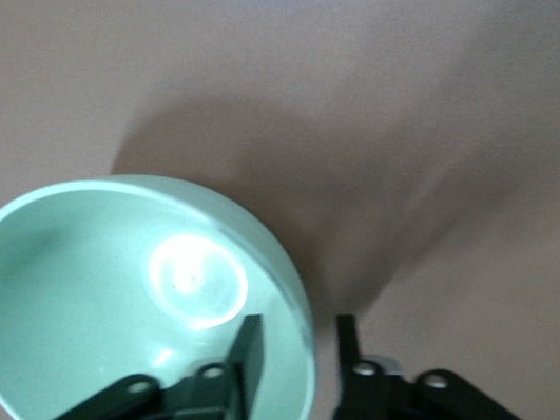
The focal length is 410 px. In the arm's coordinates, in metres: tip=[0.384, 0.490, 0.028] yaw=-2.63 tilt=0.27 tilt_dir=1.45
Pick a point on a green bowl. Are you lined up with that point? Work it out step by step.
Green bowl: at (120, 277)
Going straight down, the gripper lands at: (299, 334)
Error right in the image ≈ -0.080 m
Error up in the image ≈ 0.016 m
Image right, in the arm's axes = (cos(yaw), sin(yaw)) = (cos(-2.63), sin(-2.63)) = (-0.872, -0.490)
Image up, in the arm's axes = (-sin(yaw), cos(yaw)) = (0.490, -0.872)
Move = error right × image right + error up × image up = -0.080 × (-0.872, -0.490) + 0.016 × (0.490, -0.872) = (0.078, 0.025) m
New position = tip + move = (0.384, 0.490) + (0.078, 0.025) = (0.462, 0.515) m
Length of the move = √(0.078² + 0.025²) = 0.082 m
Lined up (within 0.02 m)? 0.082 ≥ 0.02, so no
